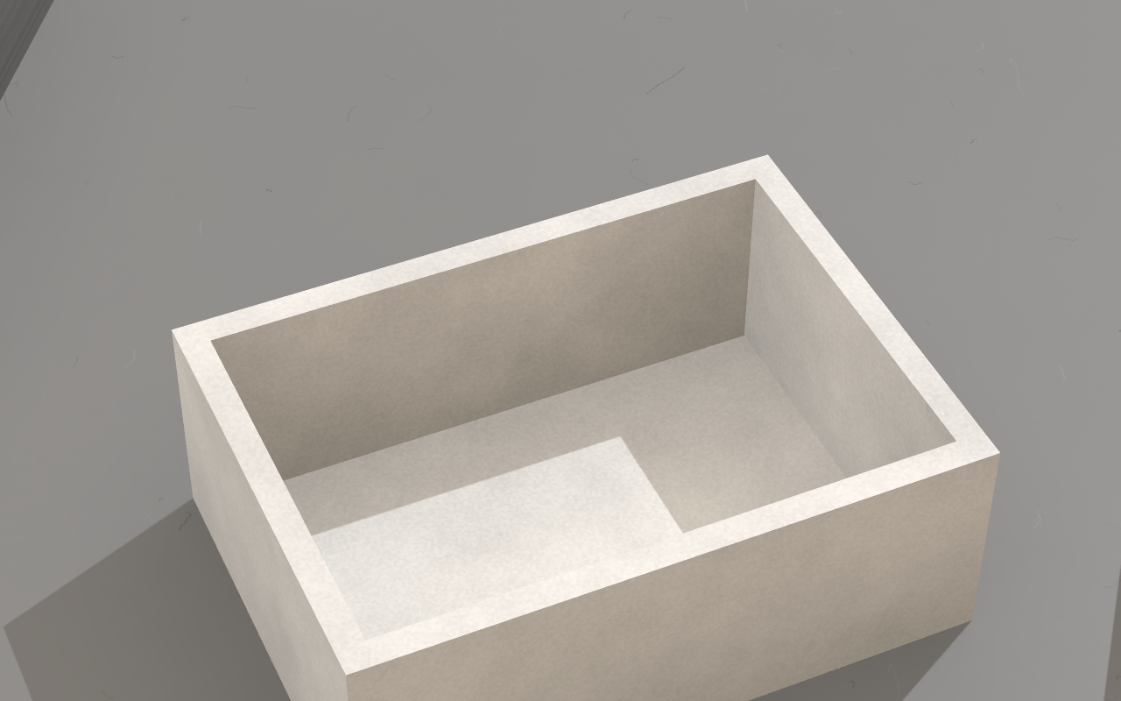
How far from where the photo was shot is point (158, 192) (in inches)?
23.64

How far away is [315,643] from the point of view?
1.517 feet

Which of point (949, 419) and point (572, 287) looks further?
point (572, 287)

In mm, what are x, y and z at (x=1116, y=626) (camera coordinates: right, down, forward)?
(104, 51, 514)

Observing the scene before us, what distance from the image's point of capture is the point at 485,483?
1.754 feet

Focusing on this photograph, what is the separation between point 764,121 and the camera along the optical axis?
2.031 ft

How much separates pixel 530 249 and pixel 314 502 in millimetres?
64

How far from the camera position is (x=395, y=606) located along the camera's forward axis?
1.680 ft

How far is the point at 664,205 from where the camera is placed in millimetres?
530

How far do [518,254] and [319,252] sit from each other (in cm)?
7.8

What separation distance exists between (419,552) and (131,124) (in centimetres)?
14.8

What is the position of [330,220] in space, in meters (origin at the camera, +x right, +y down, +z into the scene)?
(-0.050, -0.028, 0.594)

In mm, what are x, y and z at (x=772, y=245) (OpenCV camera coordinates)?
(41, -20, 537)

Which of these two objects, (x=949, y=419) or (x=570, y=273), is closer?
(x=949, y=419)

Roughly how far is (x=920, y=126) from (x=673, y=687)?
181mm

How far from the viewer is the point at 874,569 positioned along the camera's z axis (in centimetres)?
49.0

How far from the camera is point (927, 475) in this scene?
1.571 feet

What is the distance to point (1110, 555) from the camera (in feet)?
1.73

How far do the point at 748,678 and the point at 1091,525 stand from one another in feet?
0.27

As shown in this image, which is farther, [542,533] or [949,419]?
[542,533]

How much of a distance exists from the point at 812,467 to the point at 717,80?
125mm
